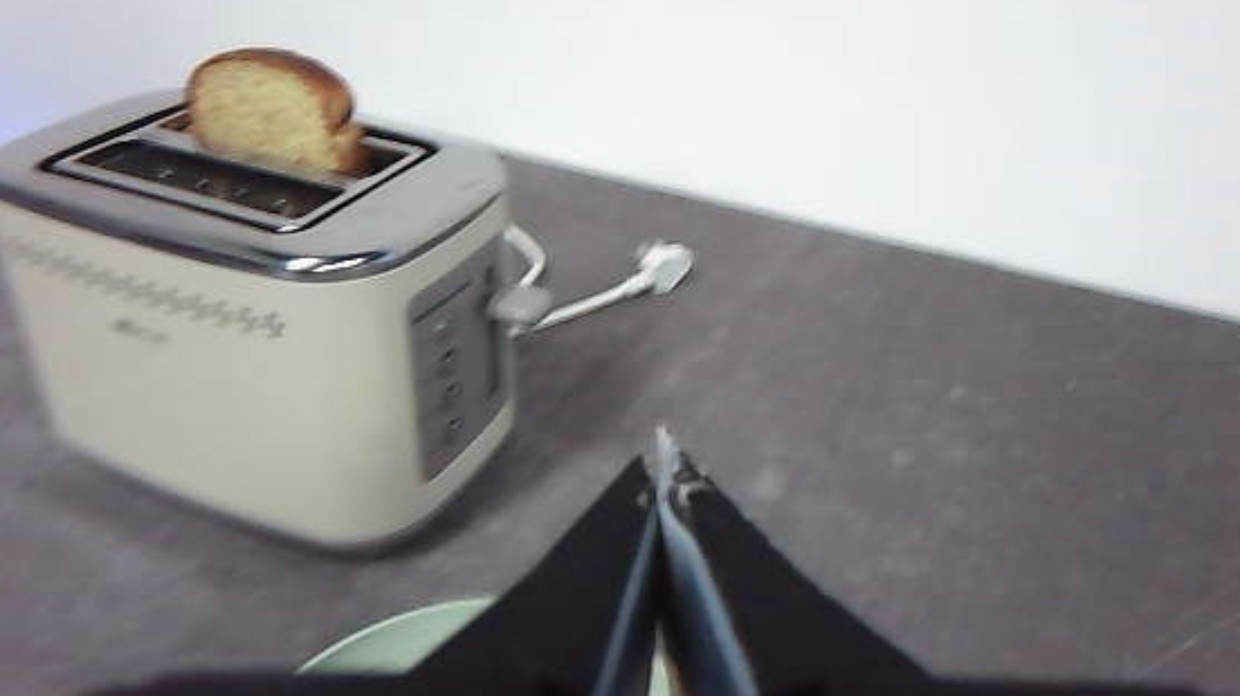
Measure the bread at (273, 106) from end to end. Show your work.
Real size ≈ 9.2 cm
Opposite edges: (186, 90), (350, 121)
Size in pixels = √((350 - 186)² + (121 - 90)²) = 167 px
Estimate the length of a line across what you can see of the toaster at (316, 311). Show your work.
Real size ≈ 18.3 cm
Opposite edges: (274, 531), (343, 176)
Size in pixels = √((343 - 274)² + (531 - 176)²) = 362 px
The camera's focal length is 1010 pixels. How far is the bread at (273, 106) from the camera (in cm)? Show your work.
Distance = focal length · real size / size in pixels = 1010 · 9.2 / 167 = 55.6 cm
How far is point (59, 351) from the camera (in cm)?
51.5
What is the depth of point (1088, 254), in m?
0.792
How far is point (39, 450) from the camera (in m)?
0.591
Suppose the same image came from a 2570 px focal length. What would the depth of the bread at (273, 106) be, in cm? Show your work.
Distance = focal length · real size / size in pixels = 2570 · 9.2 / 167 = 141.6 cm
